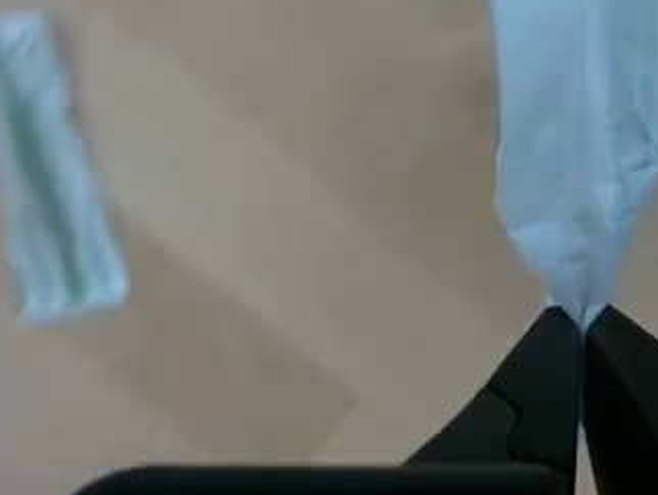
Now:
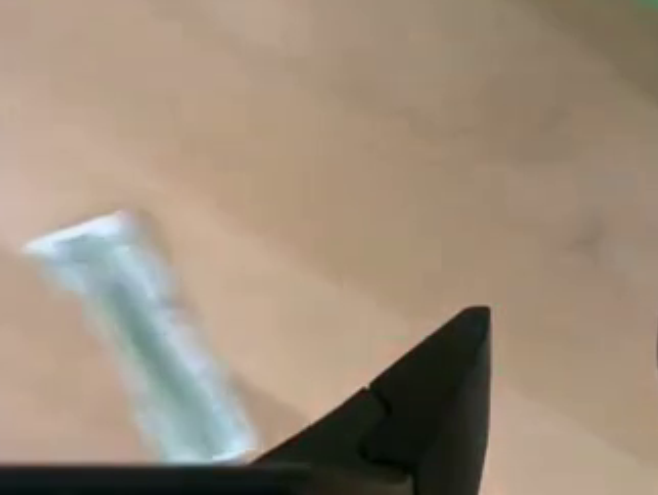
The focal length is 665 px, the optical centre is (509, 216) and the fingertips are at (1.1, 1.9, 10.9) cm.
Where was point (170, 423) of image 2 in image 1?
[44, 255]
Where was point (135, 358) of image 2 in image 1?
[19, 171]
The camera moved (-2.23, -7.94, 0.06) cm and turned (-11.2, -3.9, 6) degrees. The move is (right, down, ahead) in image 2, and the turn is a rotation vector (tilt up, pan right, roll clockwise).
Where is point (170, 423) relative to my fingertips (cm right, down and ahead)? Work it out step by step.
Match in image 1: (44, 255)
Lens distortion: small
With the camera's turn undone = (44, 255) rotated by (11.2, 3.9, -6) degrees = (108, 170)
Shift in y = 170 − 423 = -253 px
Pixels from centre = 170 − 216 = -46 px
Depth = (focal length × move down − pixels from centre × move ahead) / shift = (665 × (-7.94) − (-46) × 0.06) / (-253) = (-5280.1 − (-2.76)) / (-253) = -5277.34 / (-253) = 20.9 cm
Right of the camera ≈ -10.8 cm
Down from the camera ≈ 6.6 cm
From the fingertips = (right, down, depth) − fingertips = (-10.8, 6.6, 20.9) − (1.1, 1.9, 10.9) = (-11.9, 4.7, 10.0) cm
Between the fingers? no
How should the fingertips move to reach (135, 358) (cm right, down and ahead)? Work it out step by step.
Match in image 1: (19, 171)
Lens distortion: small
With the camera's turn undone = (19, 171) rotated by (11.2, 3.9, -6) degrees = (66, 91)
Shift in y = 91 − 358 = -267 px
Pixels from centre = 91 − 216 = -125 px
Depth = (focal length × move down − pixels from centre × move ahead) / shift = (665 × (-7.94) − (-125) × 0.06) / (-267) = (-5280.1 − (-7.5)) / (-267) = -5272.6 / (-267) = 19.7 cm
Right of the camera = (x − centre x) × depth / focal length = (135 − 509) × 19.7 / 665 = -11.1 cm
Down from the camera = (y − centre y) × depth / focal length = (358 − 216) × 19.7 / 665 = 4.2 cm
From the fingertips = (right, down, depth) − fingertips = (-11.1, 4.2, 19.7) − (1.1, 1.9, 10.9) = (-12.2, 2.3, 8.8) cm
Between the fingers? no
